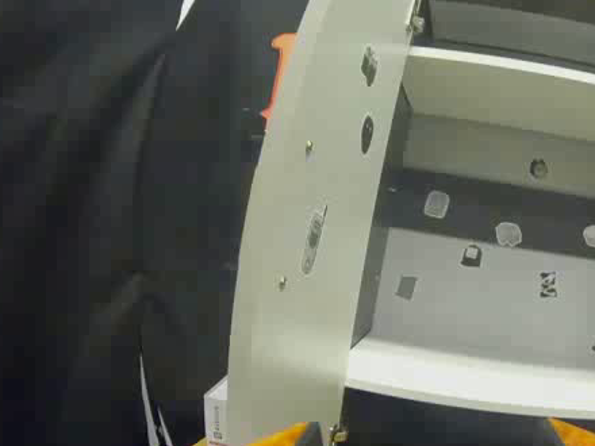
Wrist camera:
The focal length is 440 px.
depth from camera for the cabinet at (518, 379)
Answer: Looks like 50.7 centimeters.
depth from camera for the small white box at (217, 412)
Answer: Looks like 51.1 centimeters.
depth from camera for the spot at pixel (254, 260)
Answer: Looks like 24.3 centimeters.
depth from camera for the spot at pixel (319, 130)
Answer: Looks like 29.1 centimeters.
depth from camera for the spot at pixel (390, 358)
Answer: Looks like 58.3 centimeters.
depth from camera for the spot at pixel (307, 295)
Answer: Looks like 32.7 centimeters.
